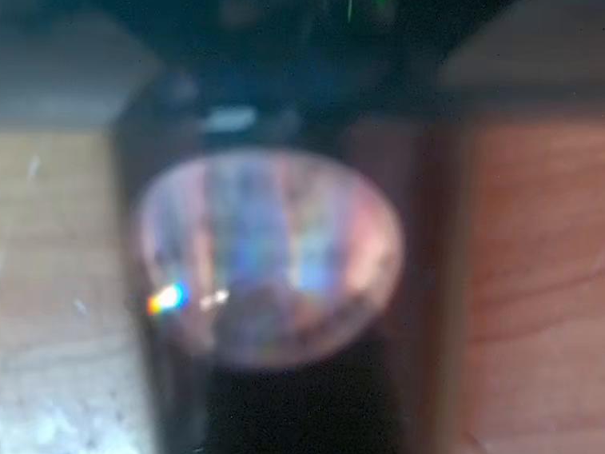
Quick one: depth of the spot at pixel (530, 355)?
around 3.7 inches

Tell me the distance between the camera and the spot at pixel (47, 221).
around 3.4 inches

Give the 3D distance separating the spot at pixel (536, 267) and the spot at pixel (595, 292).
around 0.4 inches

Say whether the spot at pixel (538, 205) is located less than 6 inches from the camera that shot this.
yes

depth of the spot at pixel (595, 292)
around 3.6 inches

